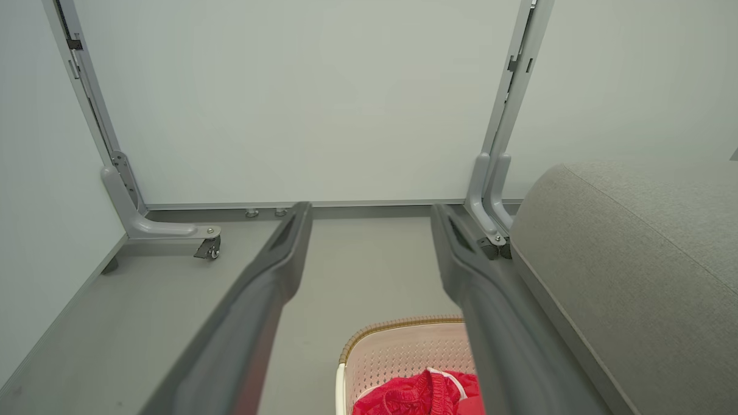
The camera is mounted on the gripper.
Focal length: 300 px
Q1. What's the depth of pixel (620, 140) in this frame in cm?
A1. It's roughly 93.5 centimetres from the lens.

Q2. closer to camera: pixel (337, 25) or pixel (291, 393)?
A2. Pixel (291, 393), it seems.

Q3. Find the distance between pixel (282, 163) and the camera. (Unit: cm)
A3. Close to 82.1 centimetres.

Q4. depth from camera for pixel (386, 328)
(Unit: cm)
A4. 47.2 centimetres or so.

Q5. Taking depth into account, what's the distance between pixel (291, 393) and pixel (620, 140) in cm?
A5. 117.2 centimetres or so.

Q6. does the camera sit more than 36 centimetres from pixel (582, 226)
A6. yes

Q7. Distance from pixel (337, 25) to pixel (386, 328) in cm?
A7. Straight line: 64.6 centimetres.

